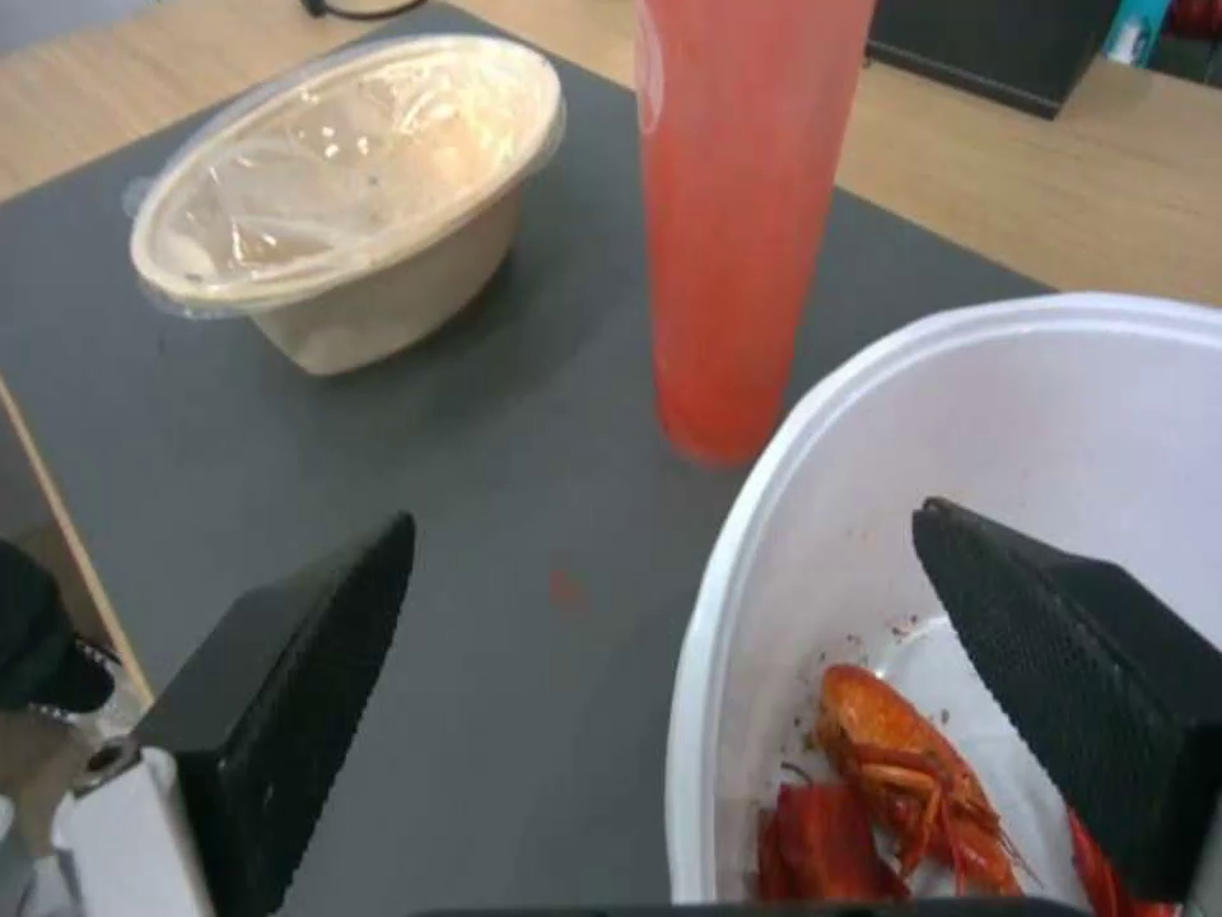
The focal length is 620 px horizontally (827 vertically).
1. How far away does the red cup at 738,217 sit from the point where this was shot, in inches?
8 in
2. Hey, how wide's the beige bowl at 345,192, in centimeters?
20 cm
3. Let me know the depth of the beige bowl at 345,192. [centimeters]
34 cm
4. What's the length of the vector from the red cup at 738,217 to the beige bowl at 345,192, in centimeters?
24 cm
